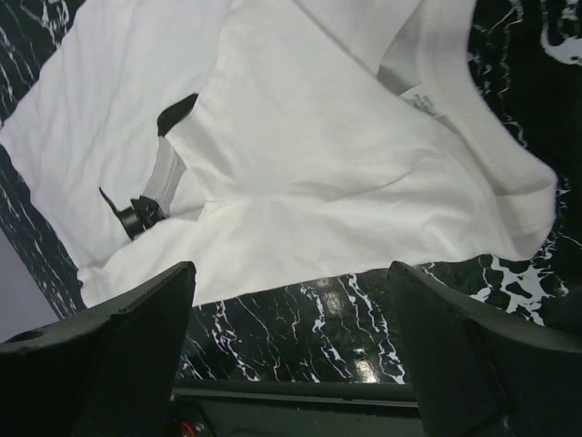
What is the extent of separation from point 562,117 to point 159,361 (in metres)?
0.248

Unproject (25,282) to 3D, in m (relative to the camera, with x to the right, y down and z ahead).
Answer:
(-0.577, 0.129, 0.753)

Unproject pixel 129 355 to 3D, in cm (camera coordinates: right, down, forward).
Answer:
(-4.2, 3.4, 9.1)

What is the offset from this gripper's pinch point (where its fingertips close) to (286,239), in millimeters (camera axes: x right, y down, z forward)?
(-6, -2, 199)

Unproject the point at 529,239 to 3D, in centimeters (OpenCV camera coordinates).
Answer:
(15.7, 1.2, 23.5)

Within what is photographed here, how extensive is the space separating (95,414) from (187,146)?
299 millimetres

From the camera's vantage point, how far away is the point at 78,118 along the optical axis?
0.443 meters

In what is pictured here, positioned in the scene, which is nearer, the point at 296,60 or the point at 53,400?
the point at 53,400

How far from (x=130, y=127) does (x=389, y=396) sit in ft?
1.336

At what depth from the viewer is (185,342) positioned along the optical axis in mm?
533

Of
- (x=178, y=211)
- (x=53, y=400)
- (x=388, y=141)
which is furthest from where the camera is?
(x=178, y=211)

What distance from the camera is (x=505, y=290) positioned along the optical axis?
0.266m

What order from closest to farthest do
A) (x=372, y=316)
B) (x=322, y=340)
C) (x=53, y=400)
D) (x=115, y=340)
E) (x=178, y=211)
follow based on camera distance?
(x=53, y=400), (x=115, y=340), (x=372, y=316), (x=322, y=340), (x=178, y=211)

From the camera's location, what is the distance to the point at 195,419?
598 millimetres

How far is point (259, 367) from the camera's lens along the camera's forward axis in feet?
1.518

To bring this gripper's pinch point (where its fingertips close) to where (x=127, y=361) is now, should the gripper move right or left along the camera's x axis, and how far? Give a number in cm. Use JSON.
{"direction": "left", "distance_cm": 4.1}

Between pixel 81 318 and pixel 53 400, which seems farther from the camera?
pixel 81 318

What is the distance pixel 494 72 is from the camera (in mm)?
217

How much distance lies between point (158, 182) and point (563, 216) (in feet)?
1.260

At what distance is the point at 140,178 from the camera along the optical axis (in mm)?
428

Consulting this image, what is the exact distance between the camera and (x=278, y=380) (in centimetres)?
45.3

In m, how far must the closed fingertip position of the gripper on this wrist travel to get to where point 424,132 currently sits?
0.155

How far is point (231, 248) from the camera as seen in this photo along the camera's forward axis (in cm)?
39.2

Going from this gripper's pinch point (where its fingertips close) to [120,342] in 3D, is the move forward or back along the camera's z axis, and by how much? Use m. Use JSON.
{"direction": "back", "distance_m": 0.064}

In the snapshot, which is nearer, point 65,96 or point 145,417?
point 145,417

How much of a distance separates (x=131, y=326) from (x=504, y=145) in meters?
0.236

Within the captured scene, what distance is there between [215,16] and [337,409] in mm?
427
